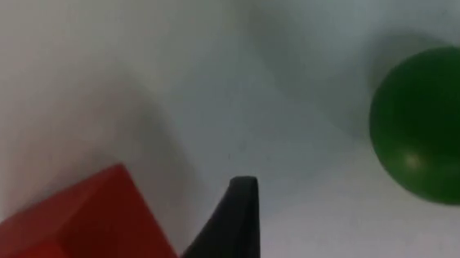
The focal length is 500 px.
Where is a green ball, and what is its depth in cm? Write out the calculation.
Pixel: (447, 107)
Endpoints: (446, 47), (446, 203)
Apparent size = 203 - 47 = 156 px
Real size: about 4.2 cm
Distance from the camera = focal length * real size / apparent size = 500 * 4.2 / 156 = 13.5 cm
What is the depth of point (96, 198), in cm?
15.2
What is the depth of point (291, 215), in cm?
17.2
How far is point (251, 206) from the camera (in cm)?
9.5
